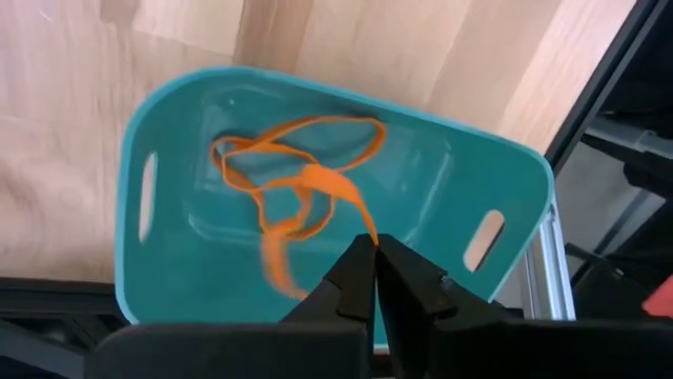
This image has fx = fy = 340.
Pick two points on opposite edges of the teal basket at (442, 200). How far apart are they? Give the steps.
True size: about 15.1 cm
Opposite edges: (118, 196), (552, 190)
Size in pixels = sqrt((552 - 118)^2 + (196 - 190)^2) = 434 px
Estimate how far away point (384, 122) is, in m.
0.166
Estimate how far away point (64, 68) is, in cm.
12.7
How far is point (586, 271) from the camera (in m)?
1.673
